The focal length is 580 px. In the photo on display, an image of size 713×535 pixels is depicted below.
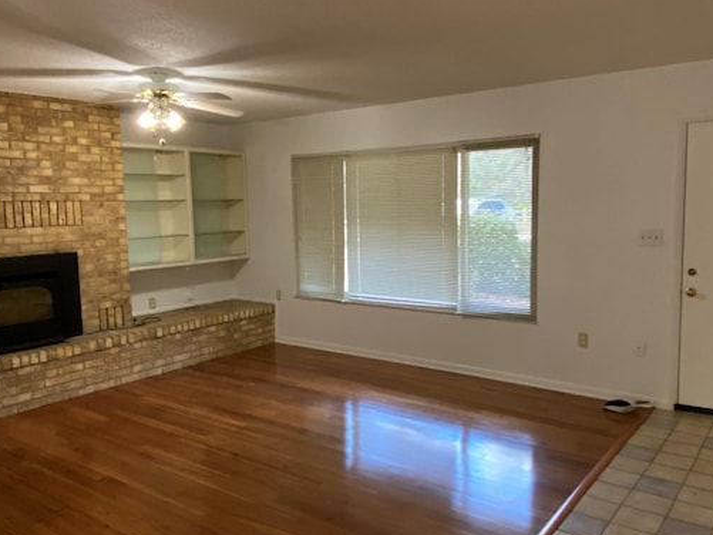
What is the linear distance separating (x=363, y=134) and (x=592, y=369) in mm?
2815

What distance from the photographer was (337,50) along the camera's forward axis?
10.8 feet

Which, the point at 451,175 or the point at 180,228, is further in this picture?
the point at 180,228

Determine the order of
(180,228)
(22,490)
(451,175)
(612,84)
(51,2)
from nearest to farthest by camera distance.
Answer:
(51,2) → (22,490) → (612,84) → (451,175) → (180,228)

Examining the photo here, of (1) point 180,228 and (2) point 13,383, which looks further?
(1) point 180,228

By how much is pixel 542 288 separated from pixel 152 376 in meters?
3.39

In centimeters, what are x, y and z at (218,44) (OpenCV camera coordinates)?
(-74, -120, 311)

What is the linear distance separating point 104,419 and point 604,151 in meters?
4.01

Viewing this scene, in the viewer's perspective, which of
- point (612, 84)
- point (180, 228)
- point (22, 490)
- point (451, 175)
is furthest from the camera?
point (180, 228)

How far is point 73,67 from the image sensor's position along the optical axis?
3597 mm

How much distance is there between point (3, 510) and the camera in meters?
2.84

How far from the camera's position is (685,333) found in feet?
12.7

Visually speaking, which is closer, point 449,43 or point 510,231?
point 449,43

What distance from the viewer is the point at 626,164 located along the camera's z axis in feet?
13.1

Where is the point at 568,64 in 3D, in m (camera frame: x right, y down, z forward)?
(1.39, -1.33, 3.73)

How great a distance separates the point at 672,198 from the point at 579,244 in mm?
685

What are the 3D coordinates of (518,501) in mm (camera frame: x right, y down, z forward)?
(795, 1147, 2800)

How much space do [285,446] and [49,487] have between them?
127cm

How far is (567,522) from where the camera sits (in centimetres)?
260

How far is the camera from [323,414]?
4.04 metres

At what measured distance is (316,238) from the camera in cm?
582

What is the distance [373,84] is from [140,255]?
114 inches

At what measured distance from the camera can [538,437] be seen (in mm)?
3551
